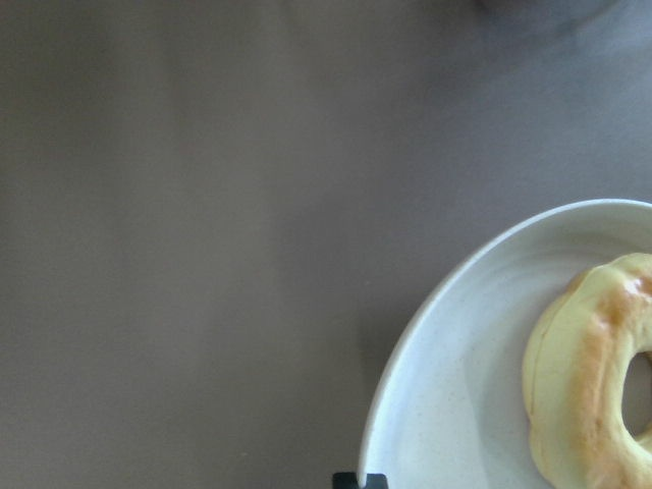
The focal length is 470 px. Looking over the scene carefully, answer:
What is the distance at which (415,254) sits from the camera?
202 millimetres

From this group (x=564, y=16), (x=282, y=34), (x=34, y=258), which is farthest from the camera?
(x=564, y=16)

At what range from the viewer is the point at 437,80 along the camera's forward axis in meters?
0.205

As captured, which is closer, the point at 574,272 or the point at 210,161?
the point at 210,161

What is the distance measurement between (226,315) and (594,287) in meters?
0.148

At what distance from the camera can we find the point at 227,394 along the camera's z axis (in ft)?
0.598

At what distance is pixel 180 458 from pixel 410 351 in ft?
0.314

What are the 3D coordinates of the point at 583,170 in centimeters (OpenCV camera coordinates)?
(12.1, -3.6, 22.3)

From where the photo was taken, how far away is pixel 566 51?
8.73 inches

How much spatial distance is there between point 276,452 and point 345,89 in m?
0.149

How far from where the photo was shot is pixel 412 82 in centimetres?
20.3

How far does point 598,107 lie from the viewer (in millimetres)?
225

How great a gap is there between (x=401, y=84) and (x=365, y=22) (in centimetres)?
2.9

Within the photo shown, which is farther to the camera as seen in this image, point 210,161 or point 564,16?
point 564,16

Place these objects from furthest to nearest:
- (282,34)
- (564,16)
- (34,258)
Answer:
(564,16)
(282,34)
(34,258)

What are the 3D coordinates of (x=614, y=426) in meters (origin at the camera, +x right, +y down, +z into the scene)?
(0.113, 0.070, 0.186)

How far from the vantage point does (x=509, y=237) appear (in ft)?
0.626

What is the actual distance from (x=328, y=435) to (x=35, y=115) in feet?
0.534

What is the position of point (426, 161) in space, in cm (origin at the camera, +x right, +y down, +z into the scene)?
(4.3, -3.7, 20.4)

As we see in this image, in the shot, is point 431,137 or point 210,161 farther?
point 431,137

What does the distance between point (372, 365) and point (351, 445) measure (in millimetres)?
33

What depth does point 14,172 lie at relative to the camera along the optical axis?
16.7 centimetres

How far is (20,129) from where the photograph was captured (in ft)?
0.550
